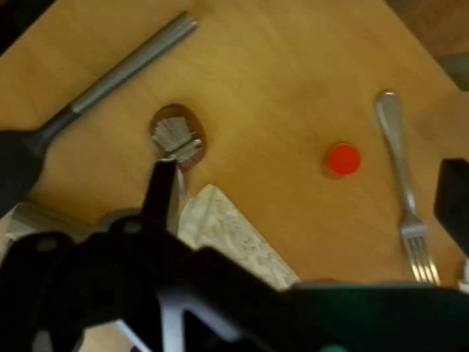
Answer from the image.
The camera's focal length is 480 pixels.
The fork sits 492 mm from the camera.
The red disc is approximately 36 mm in width.
From the look of it, the red disc is 495 mm from the camera.
